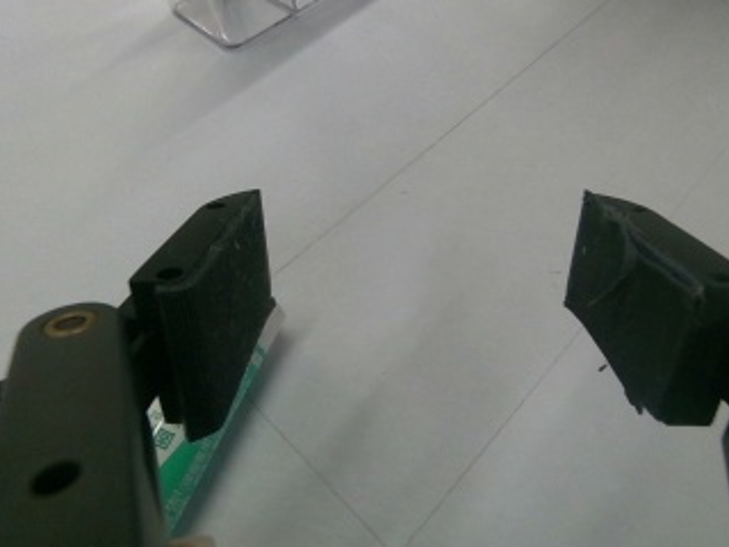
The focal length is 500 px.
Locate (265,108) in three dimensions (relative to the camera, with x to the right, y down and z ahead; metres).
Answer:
(-0.045, -0.075, 0.228)

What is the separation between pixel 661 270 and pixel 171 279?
81 mm

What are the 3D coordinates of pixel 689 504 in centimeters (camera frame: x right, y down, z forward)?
(9.1, 6.5, 13.3)

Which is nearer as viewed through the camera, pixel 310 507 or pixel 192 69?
pixel 310 507

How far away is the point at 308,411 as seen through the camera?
0.15 m

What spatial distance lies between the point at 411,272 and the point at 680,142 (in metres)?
0.13

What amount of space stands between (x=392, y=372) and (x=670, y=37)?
0.22m

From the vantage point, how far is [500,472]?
0.14m

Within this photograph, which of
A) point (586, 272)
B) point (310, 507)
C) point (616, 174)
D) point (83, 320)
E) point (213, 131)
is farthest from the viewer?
point (213, 131)

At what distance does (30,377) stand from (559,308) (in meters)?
0.15

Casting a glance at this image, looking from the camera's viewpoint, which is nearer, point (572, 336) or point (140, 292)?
point (140, 292)

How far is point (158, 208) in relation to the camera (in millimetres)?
201

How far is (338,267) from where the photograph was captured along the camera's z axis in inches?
7.12

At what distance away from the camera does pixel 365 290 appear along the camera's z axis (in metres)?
0.17

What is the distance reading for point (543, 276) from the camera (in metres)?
0.17

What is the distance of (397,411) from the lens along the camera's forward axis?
15.2 centimetres

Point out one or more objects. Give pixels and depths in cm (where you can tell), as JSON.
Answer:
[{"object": "green-and-white flat pack", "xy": [201, 461], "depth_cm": 13.4}, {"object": "box", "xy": [235, 17]}]

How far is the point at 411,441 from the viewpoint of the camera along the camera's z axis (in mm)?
148
